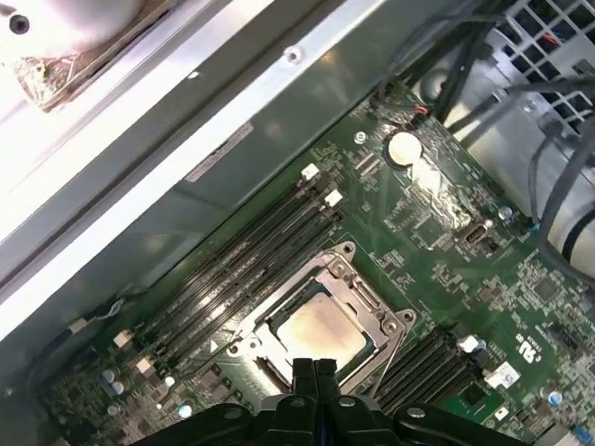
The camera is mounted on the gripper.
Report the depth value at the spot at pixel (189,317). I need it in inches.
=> roughly 9.6 in
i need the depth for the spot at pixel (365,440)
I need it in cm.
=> roughly 9.1 cm
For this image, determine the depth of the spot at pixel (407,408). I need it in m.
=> roughly 0.110 m
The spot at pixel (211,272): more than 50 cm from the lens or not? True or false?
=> false
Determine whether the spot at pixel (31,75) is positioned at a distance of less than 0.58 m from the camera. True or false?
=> true
